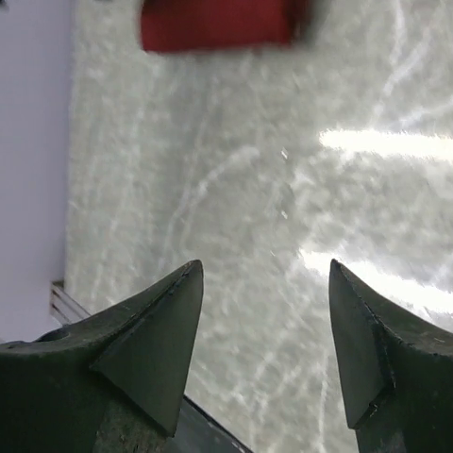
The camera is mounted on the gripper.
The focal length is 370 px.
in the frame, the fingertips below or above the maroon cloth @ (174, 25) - below
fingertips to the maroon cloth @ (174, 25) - 35.9 centimeters
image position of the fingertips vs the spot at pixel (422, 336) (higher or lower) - higher
